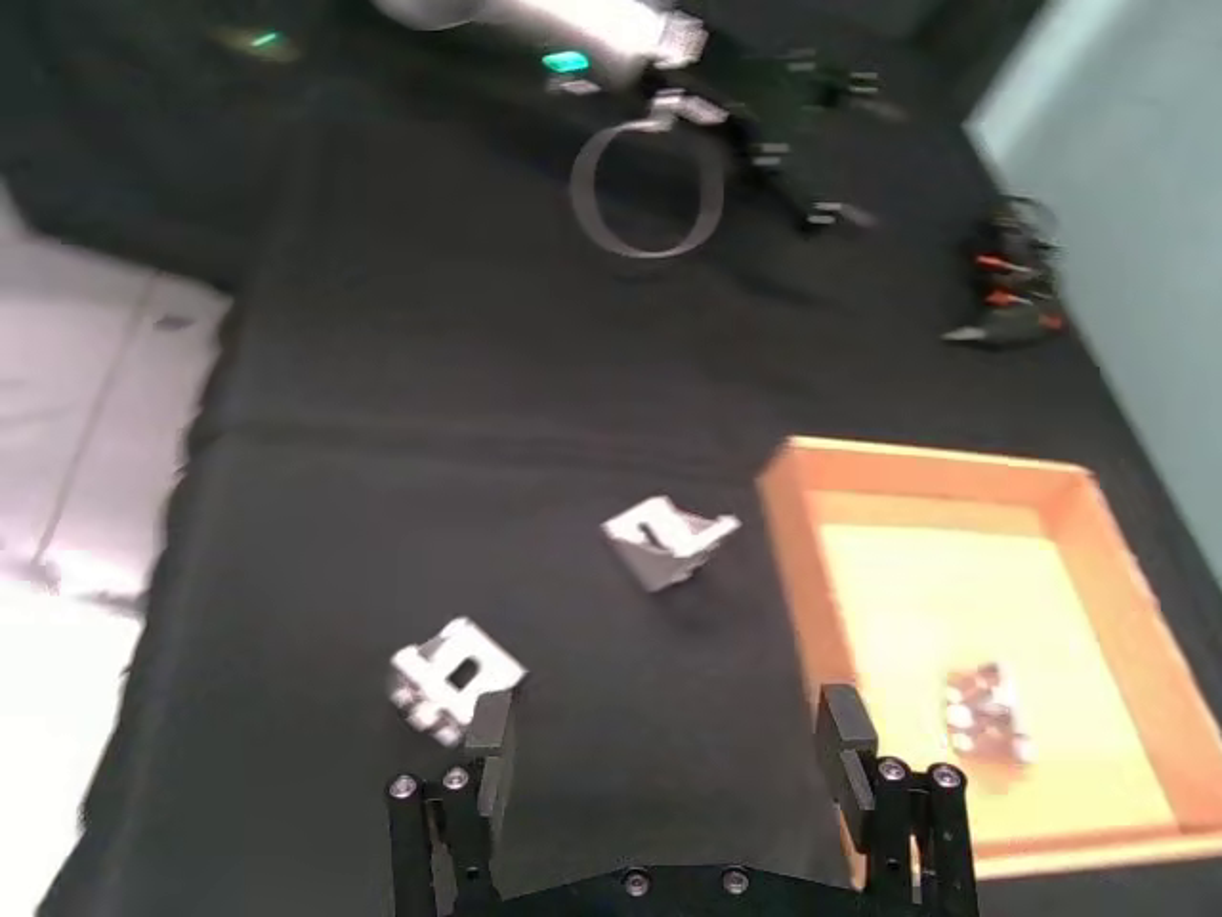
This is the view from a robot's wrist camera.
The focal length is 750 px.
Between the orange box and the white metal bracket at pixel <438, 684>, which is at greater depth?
orange box

